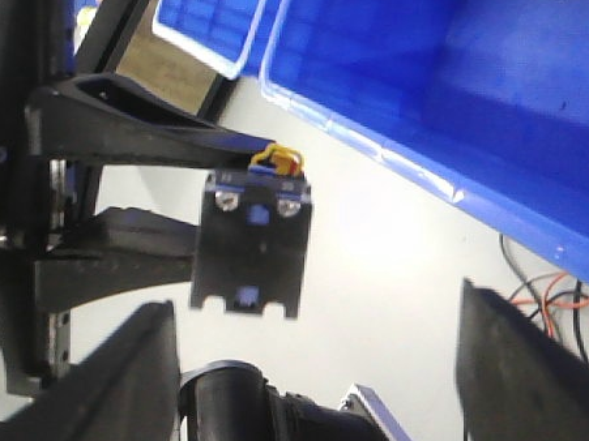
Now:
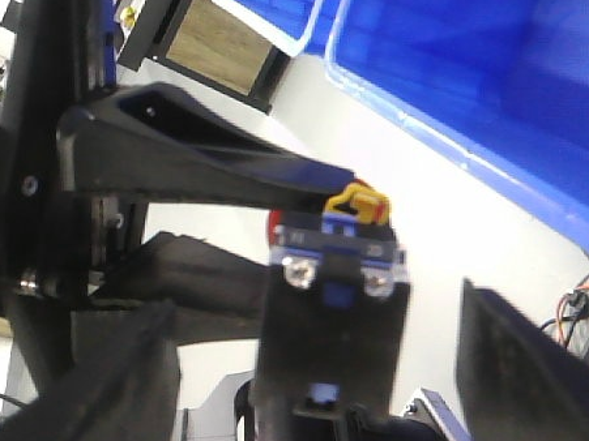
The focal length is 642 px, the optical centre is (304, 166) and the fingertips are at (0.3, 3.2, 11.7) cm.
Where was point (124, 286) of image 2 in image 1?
[80, 243]
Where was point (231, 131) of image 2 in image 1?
[172, 111]
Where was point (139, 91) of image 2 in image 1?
[94, 78]
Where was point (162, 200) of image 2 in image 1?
[115, 162]
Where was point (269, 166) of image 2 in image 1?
[205, 136]
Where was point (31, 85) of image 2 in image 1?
[3, 70]
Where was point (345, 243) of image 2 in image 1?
[264, 181]
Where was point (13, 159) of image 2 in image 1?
out of view
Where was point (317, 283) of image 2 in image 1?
[241, 207]
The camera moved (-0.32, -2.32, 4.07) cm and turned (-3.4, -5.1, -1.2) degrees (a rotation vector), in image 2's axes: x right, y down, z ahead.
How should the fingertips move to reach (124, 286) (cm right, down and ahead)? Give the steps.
Same point in image 1: (80, 243)
Lens distortion: small
Corrected for the turn = (80, 243) rotated by (3.4, 5.1, 1.2) degrees = (142, 199)
Shift in y = 199 − 286 = -87 px
Pixels from centre = 199 − 166 = 33 px
Depth = (focal length × move down − pixels from centre × move ahead) ÷ shift = (642 × (-2.32) − 33 × 4.07) ÷ (-87) = (-1489.44 − 134.31) ÷ (-87) = -1623.75 ÷ (-87) = 18.7 cm
Right of the camera = (x − centre x) × depth ÷ focal length = (124 − 304) × 18.7 ÷ 642 = -5.2 cm
Down from the camera = (y − centre y) × depth ÷ focal length = (286 − 166) × 18.7 ÷ 642 = 3.5 cm
From the fingertips = (right, down, depth) − fingertips = (-5.2, 3.5, 18.7) − (0.3, 3.2, 11.7) = (-5.5, 0.3, 7.0) cm
Between the fingers? no
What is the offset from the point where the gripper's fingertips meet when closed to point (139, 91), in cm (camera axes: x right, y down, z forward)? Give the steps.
Same point in image 1: (94, 78)
Lens distortion: small
Corrected for the turn = (94, 78) rotated by (3.4, 5.1, 1.2) degrees = (156, 38)
Shift in y = 38 − 91 = -53 px
Pixels from centre = 38 − 166 = -128 px
Depth = (focal length × move down − pixels from centre × move ahead) ÷ shift = (642 × (-2.32) − (-128) × 4.07) ÷ (-53) = (-1489.44 − (-520.96)) ÷ (-53) = -968.48 ÷ (-53) = 18.3 cm
Right of the camera = (x − centre x) × depth ÷ focal length = (139 − 304) × 18.3 ÷ 642 = -4.7 cm
Down from the camera = (y − centre y) × depth ÷ focal length = (91 − 166) × 18.3 ÷ 642 = -2.1 cm
From the fingertips = (right, down, depth) − fingertips = (-4.7, -2.1, 18.3) − (0.3, 3.2, 11.7) = (-5.0, -5.3, 6.6) cm
Between the fingers? no
